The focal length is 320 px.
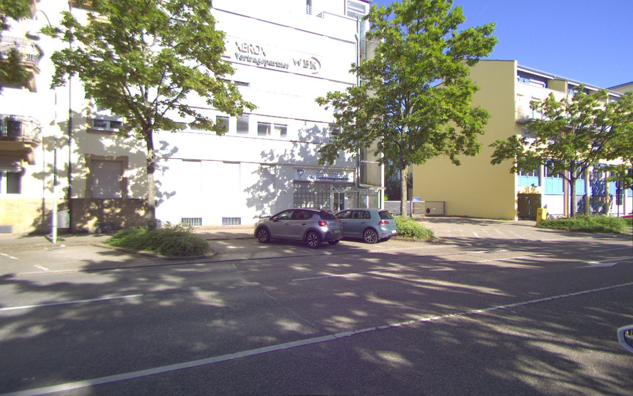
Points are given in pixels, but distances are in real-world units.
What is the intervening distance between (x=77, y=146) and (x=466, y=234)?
66.7ft

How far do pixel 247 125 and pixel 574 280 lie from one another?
17657 mm

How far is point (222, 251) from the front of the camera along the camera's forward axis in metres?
10.9

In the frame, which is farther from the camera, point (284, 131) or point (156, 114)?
point (284, 131)

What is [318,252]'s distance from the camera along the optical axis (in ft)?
37.1

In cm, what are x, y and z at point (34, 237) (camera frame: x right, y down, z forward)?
(-1204, 149, 1374)

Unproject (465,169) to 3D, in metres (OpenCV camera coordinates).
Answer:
(15.93, -3.22, 35.28)

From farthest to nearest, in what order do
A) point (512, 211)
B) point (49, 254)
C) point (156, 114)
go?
point (512, 211)
point (156, 114)
point (49, 254)

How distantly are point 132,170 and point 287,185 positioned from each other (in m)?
8.81

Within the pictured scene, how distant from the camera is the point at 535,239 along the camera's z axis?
15264 mm

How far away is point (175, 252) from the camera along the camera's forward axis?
9978 mm

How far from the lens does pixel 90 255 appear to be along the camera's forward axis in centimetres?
984

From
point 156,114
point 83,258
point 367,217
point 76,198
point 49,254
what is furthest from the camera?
point 76,198

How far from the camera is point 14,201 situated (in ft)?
49.6

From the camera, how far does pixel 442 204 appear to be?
38070 mm

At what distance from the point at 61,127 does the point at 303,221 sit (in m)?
13.1

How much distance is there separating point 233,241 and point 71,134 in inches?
411

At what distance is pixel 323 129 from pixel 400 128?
7.08 meters

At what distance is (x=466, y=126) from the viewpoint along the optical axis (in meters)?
15.9

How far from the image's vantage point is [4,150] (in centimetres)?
1503

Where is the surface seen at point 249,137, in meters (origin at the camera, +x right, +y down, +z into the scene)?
(-4.30, -3.71, 19.96)

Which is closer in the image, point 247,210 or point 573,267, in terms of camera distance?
point 573,267

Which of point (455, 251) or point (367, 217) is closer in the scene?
point (455, 251)
